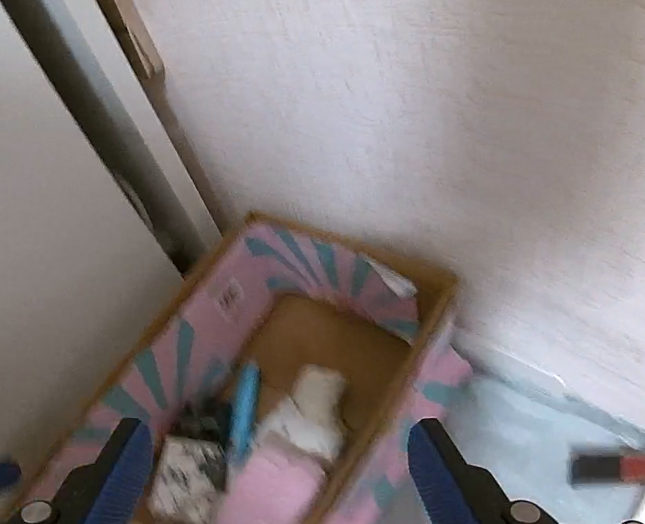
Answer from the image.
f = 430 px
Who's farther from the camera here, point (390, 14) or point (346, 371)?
point (346, 371)
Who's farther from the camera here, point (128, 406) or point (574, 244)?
point (128, 406)
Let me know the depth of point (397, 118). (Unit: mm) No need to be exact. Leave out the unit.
227
